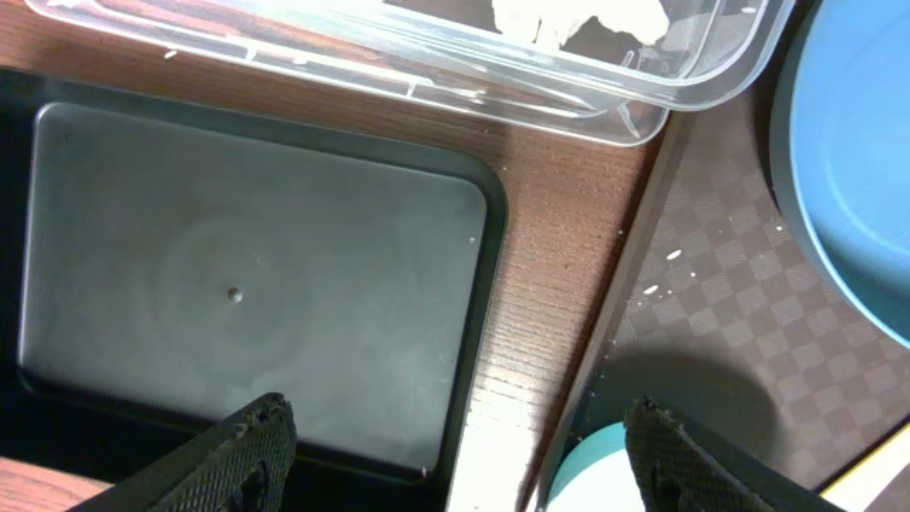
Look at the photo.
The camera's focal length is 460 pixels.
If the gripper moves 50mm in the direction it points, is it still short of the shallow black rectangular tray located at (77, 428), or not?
yes
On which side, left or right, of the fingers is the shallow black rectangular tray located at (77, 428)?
left
